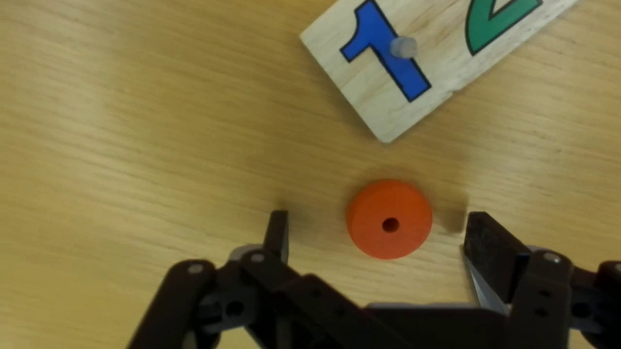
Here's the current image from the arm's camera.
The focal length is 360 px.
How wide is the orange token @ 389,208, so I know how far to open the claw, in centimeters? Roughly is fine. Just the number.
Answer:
4
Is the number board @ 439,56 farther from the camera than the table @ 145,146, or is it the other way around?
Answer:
table
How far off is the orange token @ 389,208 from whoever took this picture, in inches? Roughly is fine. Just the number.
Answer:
6
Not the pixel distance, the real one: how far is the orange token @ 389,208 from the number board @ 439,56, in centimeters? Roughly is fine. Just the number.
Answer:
6
